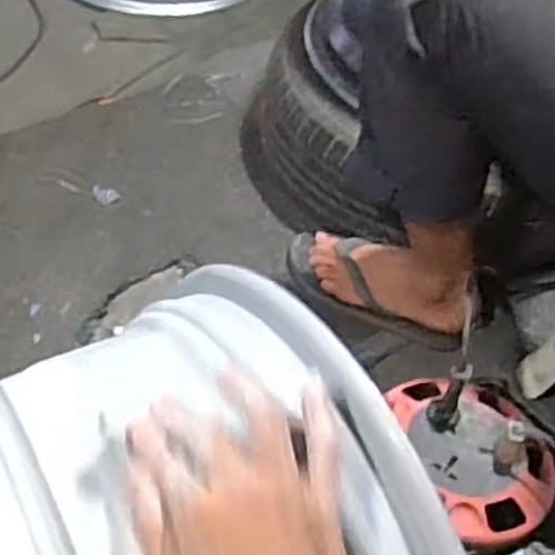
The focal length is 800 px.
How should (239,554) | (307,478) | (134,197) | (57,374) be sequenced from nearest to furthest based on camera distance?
1. (239,554)
2. (307,478)
3. (57,374)
4. (134,197)

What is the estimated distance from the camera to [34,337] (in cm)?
94.6

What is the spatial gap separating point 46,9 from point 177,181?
51.1 cm

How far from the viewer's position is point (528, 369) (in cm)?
103.4

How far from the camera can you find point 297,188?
1.126m

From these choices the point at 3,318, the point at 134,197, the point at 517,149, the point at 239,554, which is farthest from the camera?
the point at 134,197

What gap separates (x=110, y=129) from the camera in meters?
1.258

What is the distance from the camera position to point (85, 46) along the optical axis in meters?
1.389

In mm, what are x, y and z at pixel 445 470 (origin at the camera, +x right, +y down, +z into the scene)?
(167, 197, 824)

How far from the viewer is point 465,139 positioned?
857 millimetres

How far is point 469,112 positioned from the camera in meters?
0.834

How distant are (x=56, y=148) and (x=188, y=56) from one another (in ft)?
1.125

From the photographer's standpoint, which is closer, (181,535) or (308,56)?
(181,535)

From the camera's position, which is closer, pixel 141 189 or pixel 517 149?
pixel 517 149

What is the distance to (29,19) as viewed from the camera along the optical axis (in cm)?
141.8

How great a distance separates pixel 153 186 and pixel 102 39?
39.2cm

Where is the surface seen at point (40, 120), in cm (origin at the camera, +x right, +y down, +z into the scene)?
(-36.6, -24.0, 122.6)

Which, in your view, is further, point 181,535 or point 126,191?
point 126,191

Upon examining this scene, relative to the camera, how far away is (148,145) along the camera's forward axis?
124.5 centimetres

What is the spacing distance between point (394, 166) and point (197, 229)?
1.097 ft

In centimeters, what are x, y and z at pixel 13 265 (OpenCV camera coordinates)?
(-34.5, -1.6, 101.8)

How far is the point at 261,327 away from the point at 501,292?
694 millimetres

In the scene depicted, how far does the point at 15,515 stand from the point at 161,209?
823mm
